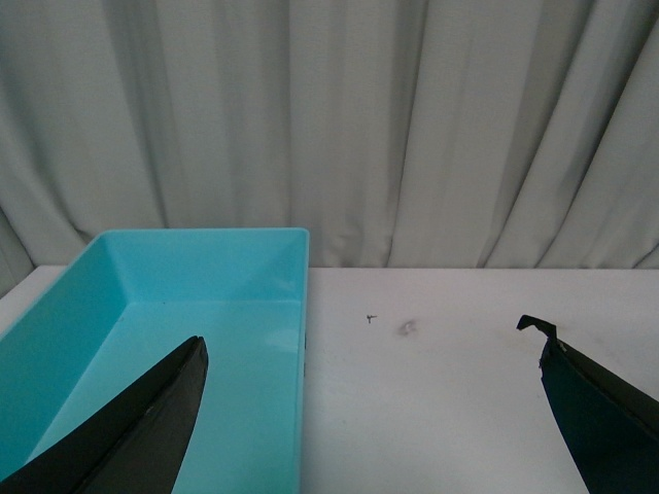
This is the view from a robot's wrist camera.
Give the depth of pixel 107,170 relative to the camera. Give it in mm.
Approximately 486 mm.
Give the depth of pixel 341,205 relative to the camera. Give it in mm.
Approximately 523 mm.
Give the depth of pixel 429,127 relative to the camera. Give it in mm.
Approximately 455 mm.
